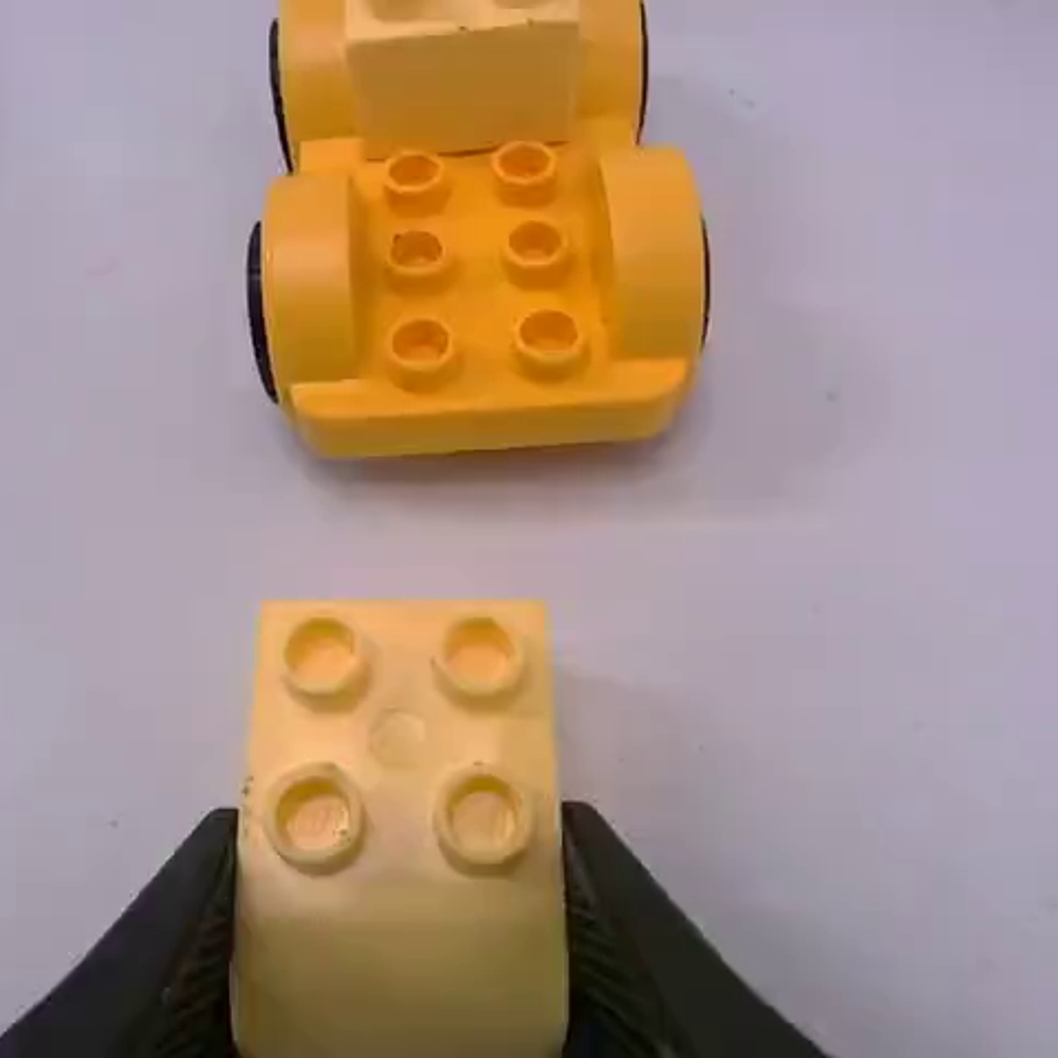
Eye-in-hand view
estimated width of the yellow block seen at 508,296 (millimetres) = 55
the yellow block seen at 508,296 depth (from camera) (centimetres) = 12
